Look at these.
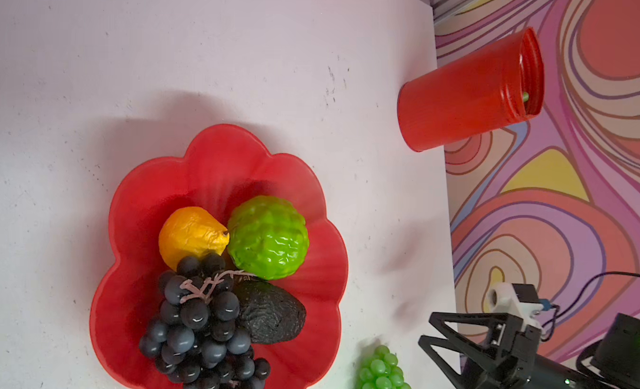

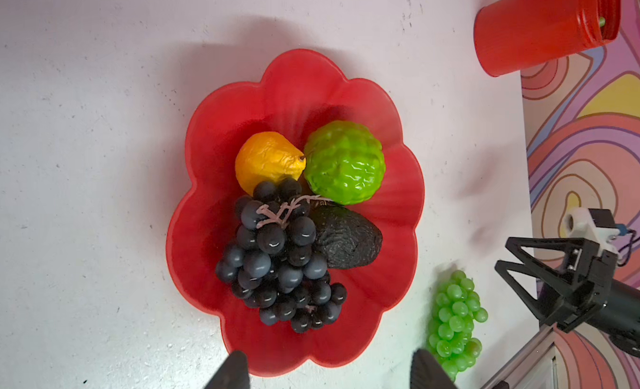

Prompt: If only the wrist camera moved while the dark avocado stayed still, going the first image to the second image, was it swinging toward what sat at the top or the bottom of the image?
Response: the bottom

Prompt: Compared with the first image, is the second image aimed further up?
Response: no

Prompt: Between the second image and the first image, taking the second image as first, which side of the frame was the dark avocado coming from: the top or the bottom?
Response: the top

